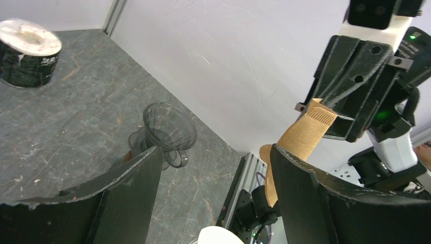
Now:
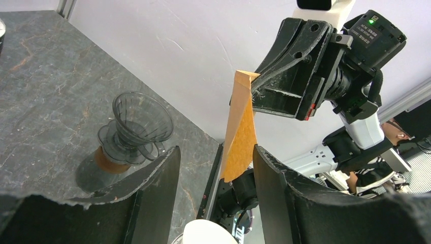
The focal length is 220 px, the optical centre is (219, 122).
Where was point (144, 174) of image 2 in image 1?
on the gripper
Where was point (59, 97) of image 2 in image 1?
[98, 105]
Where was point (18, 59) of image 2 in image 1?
[68, 71]
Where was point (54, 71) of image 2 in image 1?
[96, 81]
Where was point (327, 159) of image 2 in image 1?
[352, 180]
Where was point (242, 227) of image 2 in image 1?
[260, 243]
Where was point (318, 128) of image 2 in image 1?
[345, 147]
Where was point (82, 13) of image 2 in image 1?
[122, 30]
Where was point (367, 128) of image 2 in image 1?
[398, 149]
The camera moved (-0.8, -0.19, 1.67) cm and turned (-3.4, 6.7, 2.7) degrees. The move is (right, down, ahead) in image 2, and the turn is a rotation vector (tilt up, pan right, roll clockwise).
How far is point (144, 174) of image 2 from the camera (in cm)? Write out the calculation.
Same point in image 1: it moves with the camera, so can't triangulate
Depth by eye ≈ 9.5 cm
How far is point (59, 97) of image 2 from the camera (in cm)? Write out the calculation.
Same point in image 1: (98, 105)
Lens distortion: small
With the camera's turn undone = (98, 105) rotated by (3.4, -6.7, -2.7) degrees = (60, 97)
Disparity in x = 60 - 59 = 1 px, too small to triangulate
Depth by eye ≈ 50.9 cm
